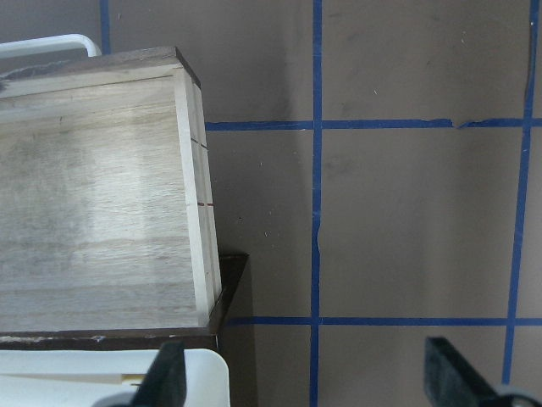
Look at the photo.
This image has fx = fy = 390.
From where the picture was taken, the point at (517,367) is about 19 inches away.
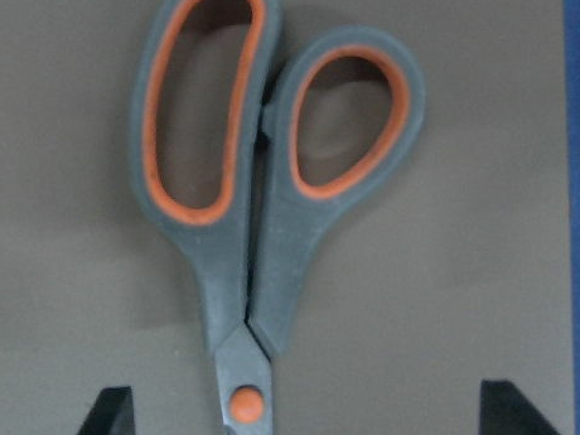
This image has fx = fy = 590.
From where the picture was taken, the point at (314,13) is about 6 inches away.
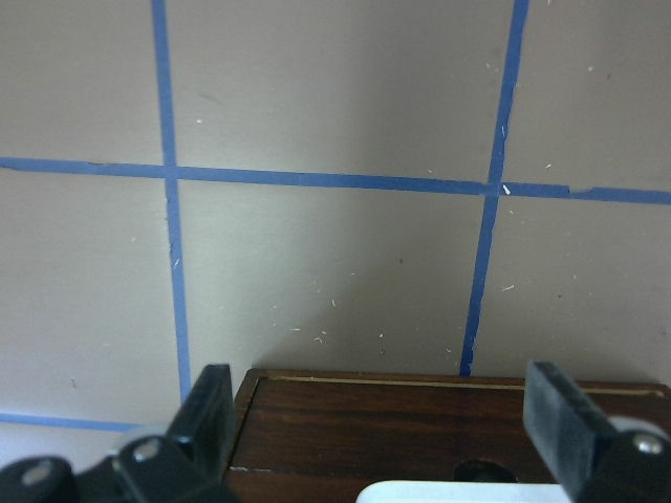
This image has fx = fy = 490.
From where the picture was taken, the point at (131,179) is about 15 inches away.
